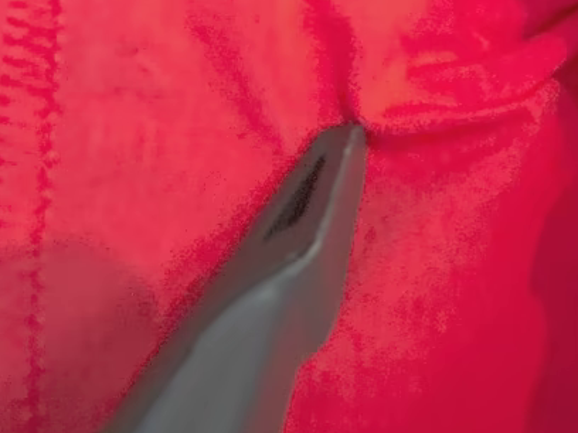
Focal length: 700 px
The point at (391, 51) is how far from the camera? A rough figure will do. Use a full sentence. From the viewpoint of this photo, the point at (391, 51) is 104 millimeters away.
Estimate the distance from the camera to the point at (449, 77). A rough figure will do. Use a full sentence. The range from the camera to the point at (449, 77) is 107 millimeters.
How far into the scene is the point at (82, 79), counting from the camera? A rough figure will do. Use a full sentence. The point at (82, 79) lies at roughly 92 millimeters from the camera.
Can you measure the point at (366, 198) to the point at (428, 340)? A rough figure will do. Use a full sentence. The 3D distance between the point at (366, 198) and the point at (428, 340) comes to 23 millimeters.
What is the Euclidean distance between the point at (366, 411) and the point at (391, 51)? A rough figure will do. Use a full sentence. The Euclidean distance from the point at (366, 411) to the point at (391, 51) measures 53 millimeters.
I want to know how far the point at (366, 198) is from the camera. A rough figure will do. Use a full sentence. The distance between the lens and the point at (366, 198) is 104 millimeters.
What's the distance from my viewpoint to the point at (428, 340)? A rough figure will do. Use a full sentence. The z-distance from the camera to the point at (428, 340) is 105 millimeters.
